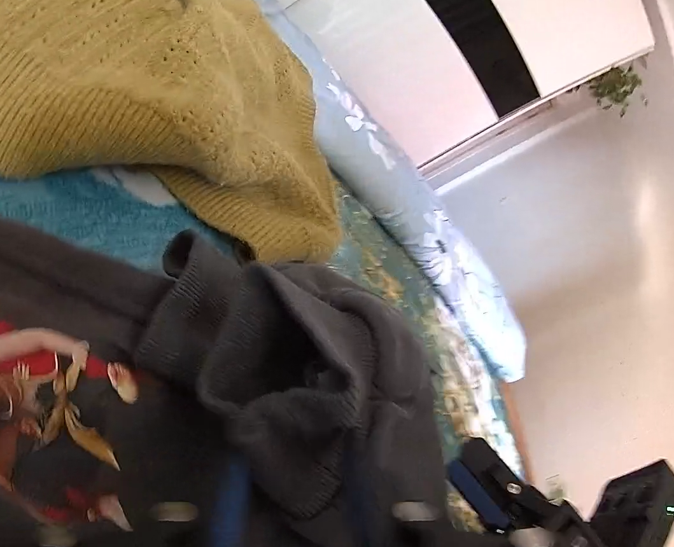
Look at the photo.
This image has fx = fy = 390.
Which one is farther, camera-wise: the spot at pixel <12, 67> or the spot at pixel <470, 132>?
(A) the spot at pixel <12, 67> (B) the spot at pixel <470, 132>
B
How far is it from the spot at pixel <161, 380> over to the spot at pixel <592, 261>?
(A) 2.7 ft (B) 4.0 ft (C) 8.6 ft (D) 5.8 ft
C
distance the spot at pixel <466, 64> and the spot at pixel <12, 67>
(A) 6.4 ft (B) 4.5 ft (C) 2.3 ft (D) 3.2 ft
A
